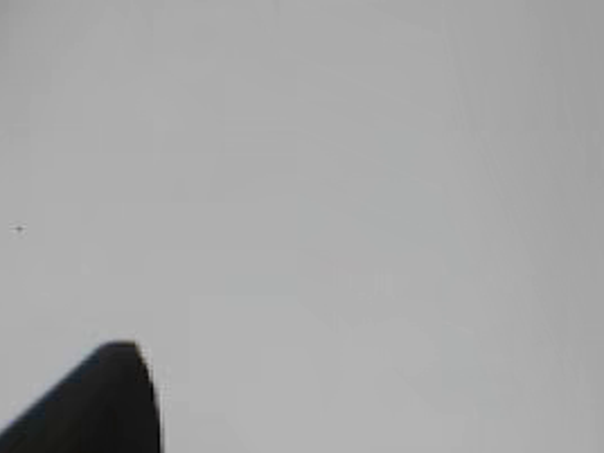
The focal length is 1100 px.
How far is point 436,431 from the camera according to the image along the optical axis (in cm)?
35.3

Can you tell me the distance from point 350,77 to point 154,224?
78mm

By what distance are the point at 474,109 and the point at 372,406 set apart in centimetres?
10.2

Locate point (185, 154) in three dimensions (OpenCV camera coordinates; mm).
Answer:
(-37, -23, 360)

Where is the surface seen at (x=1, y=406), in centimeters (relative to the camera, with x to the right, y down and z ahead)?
(-9.1, 5.5, 35.8)

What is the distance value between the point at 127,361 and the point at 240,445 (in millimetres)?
248

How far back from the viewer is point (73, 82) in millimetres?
362

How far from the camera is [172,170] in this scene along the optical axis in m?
0.360

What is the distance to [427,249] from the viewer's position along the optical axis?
0.356 metres

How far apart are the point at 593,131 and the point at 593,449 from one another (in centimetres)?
10.4

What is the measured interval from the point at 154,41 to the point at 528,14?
0.122 metres

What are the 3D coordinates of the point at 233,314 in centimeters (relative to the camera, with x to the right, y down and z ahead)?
(-2.1, 2.8, 35.7)

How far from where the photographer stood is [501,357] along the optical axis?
0.354 meters

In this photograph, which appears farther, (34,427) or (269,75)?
(269,75)

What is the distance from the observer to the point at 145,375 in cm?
11.3

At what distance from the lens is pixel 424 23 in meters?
0.359

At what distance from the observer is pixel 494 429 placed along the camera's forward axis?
1.157 feet

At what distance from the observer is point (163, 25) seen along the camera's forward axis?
0.362 m

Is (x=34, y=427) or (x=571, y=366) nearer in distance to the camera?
(x=34, y=427)
